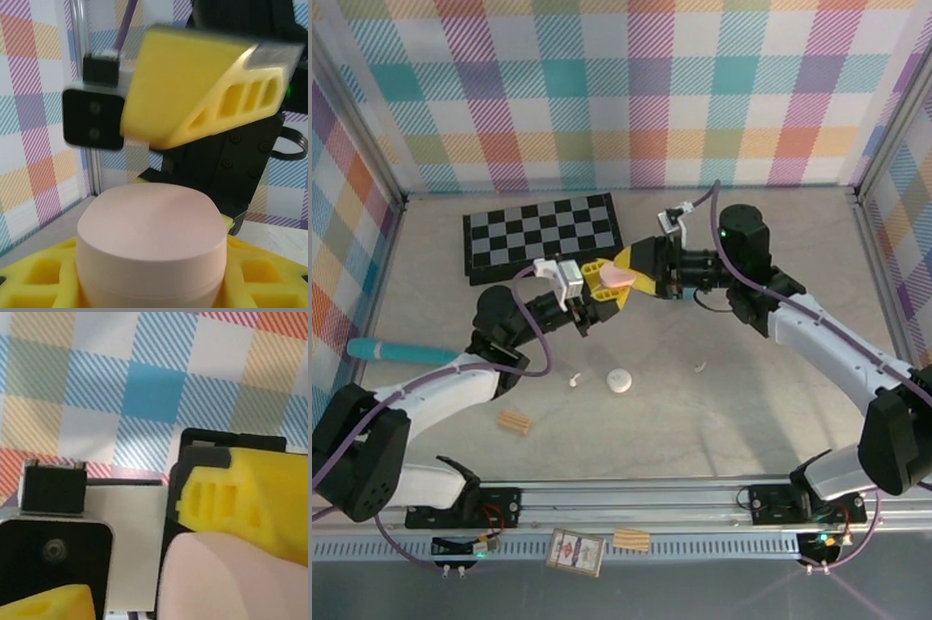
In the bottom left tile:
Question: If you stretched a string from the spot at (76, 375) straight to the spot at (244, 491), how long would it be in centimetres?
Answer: 60.0 cm.

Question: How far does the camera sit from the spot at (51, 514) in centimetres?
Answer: 16.5 cm.

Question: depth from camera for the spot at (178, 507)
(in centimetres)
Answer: 15.8 cm.

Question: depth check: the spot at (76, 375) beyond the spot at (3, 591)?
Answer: Yes.

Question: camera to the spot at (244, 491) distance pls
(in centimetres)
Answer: 10.5 cm.

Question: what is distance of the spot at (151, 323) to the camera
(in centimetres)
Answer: 64.2 cm.

